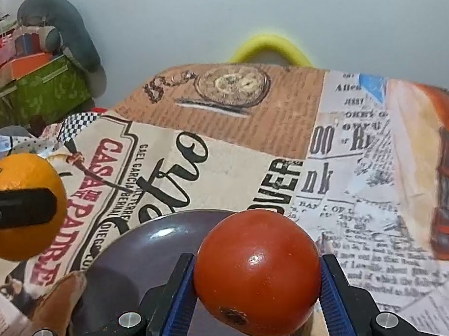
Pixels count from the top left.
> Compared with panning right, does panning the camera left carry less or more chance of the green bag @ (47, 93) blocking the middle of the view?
more
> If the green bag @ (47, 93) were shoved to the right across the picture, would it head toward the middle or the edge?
the middle
